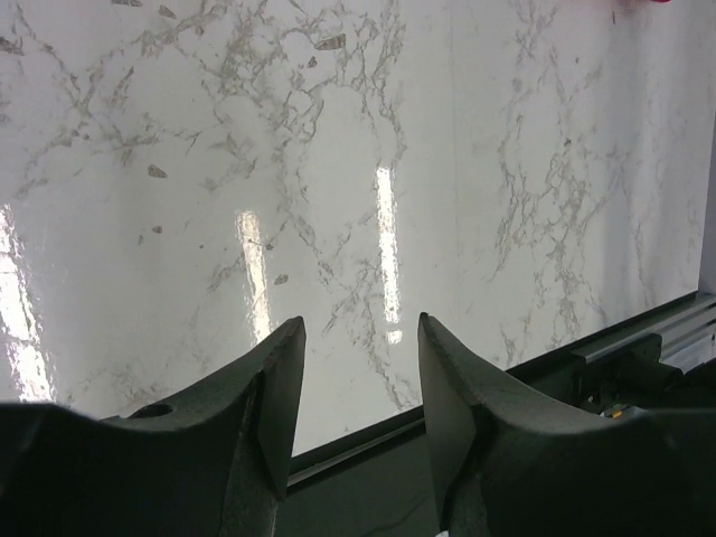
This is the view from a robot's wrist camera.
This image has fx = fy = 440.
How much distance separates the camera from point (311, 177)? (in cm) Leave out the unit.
30.9
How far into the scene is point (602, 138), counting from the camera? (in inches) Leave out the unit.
19.2
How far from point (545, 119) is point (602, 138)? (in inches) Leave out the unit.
4.1
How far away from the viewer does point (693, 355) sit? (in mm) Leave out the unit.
708
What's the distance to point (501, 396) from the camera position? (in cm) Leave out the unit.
7.9
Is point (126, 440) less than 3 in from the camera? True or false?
true
